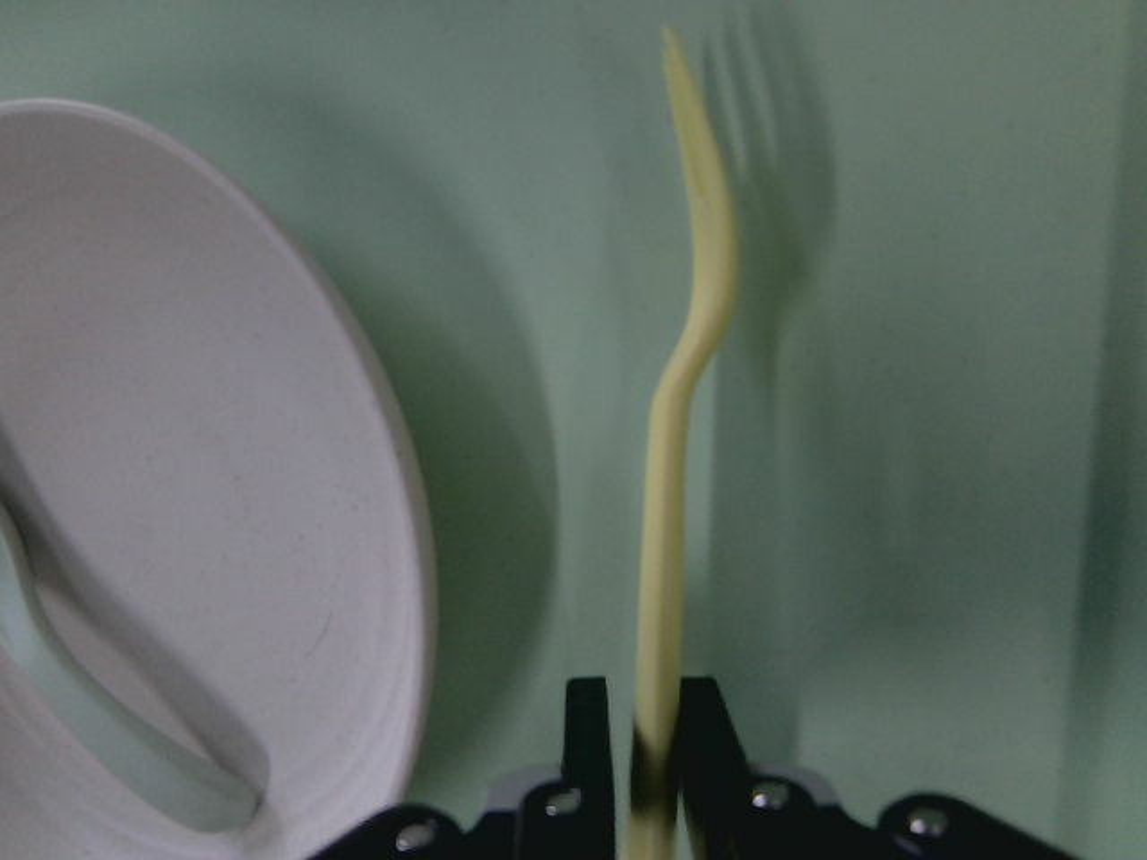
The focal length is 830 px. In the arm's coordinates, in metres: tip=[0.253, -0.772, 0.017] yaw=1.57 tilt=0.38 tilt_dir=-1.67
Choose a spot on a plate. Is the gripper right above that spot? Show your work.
Plate: at (208, 473)
Going straight down, the gripper lands at: (639, 732)
Error right in the image ≈ -0.109 m
Error up in the image ≈ 0.048 m
Image right, in the arm's axes = (cos(yaw), sin(yaw)) = (cos(1.57), sin(1.57)) = (0.001, 1.000)
Image up, in the arm's axes = (-sin(yaw), cos(yaw)) = (-1.000, 0.001)
Move = error right · image right + error up · image up = -0.109 · (0.001, 1.000) + 0.048 · (-1.000, 0.001) = (-0.048, -0.109) m
Target = tip + move = (0.253, -0.772) + (-0.048, -0.109) = (0.205, -0.881) m
Length of the move = √((-0.048)² + (-0.109)²) = 0.119 m
Lined up (within 0.02 m)? 0.119 ≥ 0.02, so no
